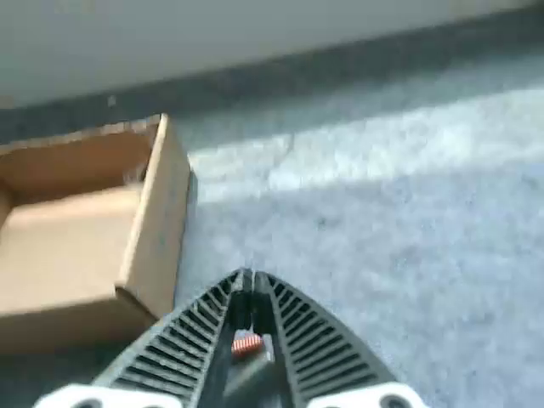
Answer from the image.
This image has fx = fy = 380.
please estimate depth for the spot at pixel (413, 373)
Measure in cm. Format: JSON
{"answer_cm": 12.4}
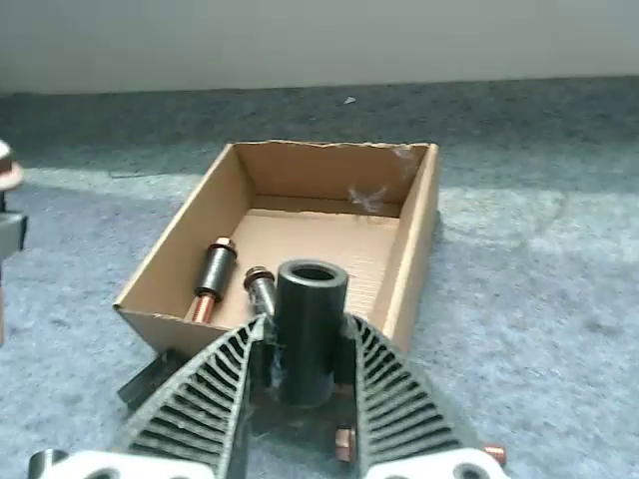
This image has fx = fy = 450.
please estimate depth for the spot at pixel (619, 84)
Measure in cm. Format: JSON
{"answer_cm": 37.8}
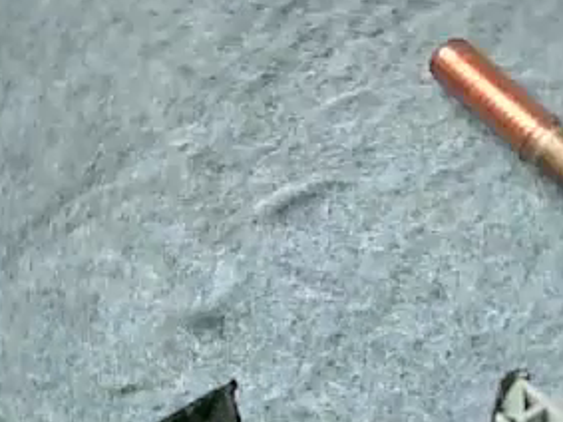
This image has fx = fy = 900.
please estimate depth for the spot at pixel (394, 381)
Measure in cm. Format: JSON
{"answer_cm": 18.7}
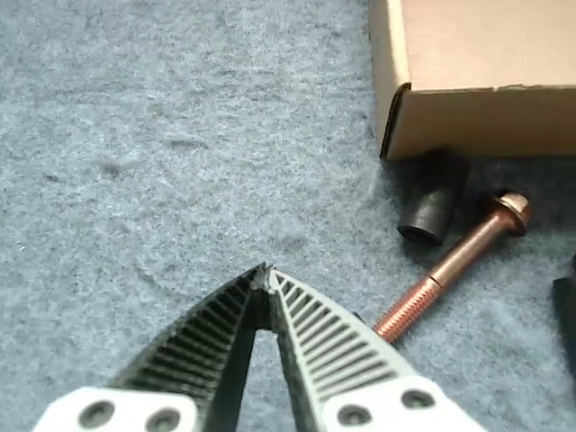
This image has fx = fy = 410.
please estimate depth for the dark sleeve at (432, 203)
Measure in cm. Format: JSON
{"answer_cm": 15.0}
